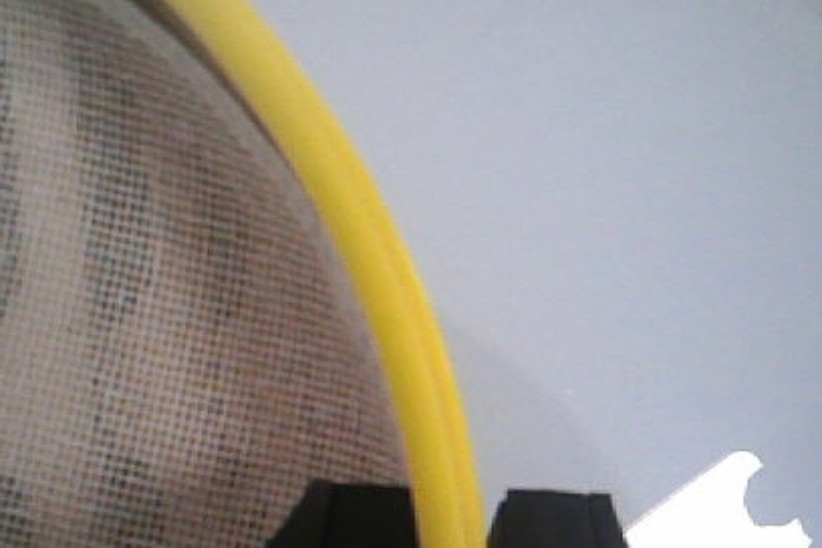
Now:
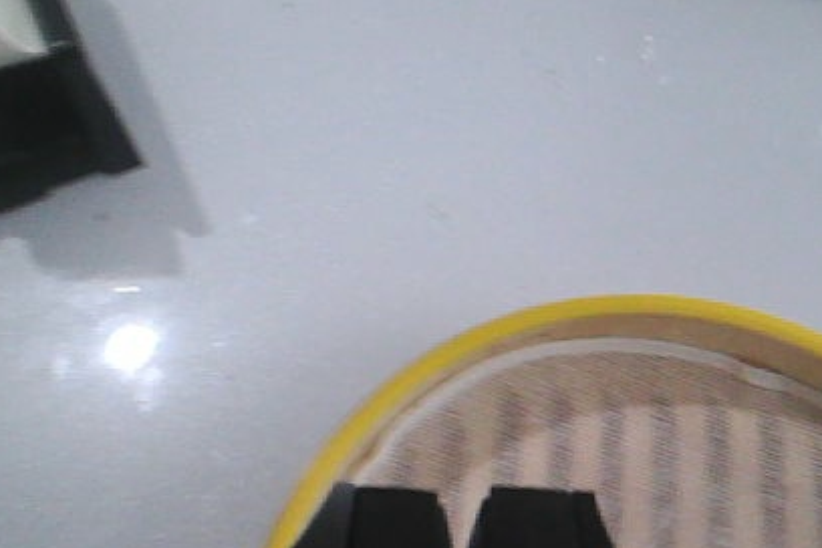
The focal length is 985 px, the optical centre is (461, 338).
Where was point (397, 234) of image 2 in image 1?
out of view
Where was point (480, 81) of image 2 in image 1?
out of view
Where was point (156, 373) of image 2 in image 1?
out of view
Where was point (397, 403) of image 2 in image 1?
out of view
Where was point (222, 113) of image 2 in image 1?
out of view
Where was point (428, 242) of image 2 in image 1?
out of view
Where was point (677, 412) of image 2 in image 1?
out of view
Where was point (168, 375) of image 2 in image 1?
out of view
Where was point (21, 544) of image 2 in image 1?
out of view
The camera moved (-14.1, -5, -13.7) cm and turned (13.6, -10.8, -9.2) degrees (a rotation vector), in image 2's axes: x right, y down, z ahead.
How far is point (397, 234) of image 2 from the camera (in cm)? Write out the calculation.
Match in image 1: out of view, so can't triangulate
Estimated depth ≈ 41.4 cm
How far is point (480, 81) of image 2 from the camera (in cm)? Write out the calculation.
Match in image 1: out of view, so can't triangulate
Estimated depth ≈ 44.3 cm
